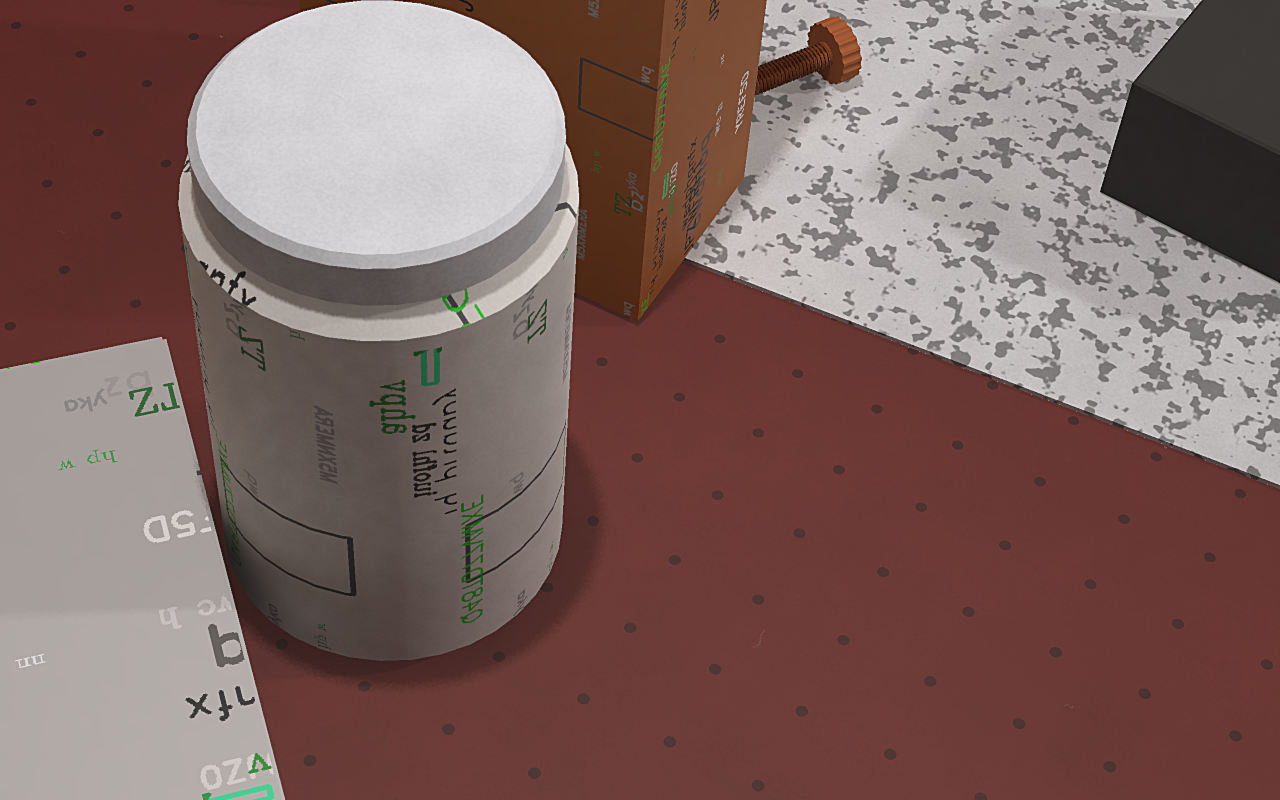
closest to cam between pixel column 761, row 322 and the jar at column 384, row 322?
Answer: the jar at column 384, row 322
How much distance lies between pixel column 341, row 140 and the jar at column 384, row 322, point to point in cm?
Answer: 3.9 centimeters
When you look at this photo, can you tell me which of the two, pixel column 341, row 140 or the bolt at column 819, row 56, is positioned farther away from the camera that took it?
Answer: the bolt at column 819, row 56
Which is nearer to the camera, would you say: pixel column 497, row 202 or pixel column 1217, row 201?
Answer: pixel column 497, row 202
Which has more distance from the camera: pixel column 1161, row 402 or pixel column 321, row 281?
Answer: pixel column 1161, row 402
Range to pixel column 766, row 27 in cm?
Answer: 72.6 centimeters
